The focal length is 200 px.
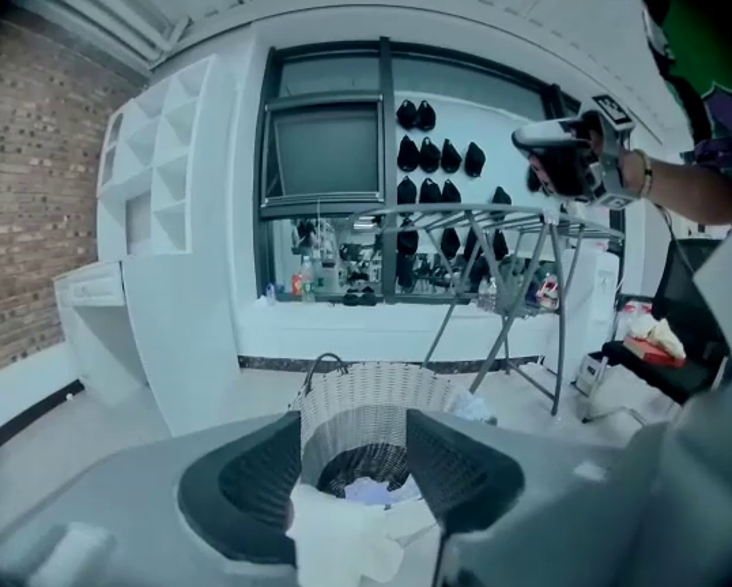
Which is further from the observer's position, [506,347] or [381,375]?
[506,347]

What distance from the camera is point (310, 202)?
1.304 meters

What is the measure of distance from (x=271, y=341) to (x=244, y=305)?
29.6cm

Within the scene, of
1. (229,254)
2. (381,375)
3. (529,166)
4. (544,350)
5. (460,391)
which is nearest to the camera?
(460,391)

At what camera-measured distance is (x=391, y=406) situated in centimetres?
55.4

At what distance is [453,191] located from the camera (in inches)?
52.24

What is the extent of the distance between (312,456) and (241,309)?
3.402 ft

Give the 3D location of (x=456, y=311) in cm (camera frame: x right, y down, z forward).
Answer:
(57.5, 10.7, 124.1)

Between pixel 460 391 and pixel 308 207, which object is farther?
pixel 308 207

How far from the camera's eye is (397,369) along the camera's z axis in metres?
0.562

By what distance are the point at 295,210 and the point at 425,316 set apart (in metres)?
1.113

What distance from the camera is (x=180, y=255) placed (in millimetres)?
686

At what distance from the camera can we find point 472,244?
1.400 metres

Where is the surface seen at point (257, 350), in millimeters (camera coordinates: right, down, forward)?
(-683, 356, 1169)

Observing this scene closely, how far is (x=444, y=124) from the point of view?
1.289 meters

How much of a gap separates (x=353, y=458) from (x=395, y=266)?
46.25 inches

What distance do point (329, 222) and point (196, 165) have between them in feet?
3.093

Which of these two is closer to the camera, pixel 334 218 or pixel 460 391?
pixel 460 391

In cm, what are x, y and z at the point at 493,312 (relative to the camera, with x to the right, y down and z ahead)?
(84.0, 11.6, 123.0)

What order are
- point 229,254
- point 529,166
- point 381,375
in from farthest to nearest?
1. point 529,166
2. point 229,254
3. point 381,375

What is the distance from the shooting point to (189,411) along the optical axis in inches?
25.54

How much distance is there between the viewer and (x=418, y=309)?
53.99 inches

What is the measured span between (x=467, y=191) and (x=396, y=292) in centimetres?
93.4
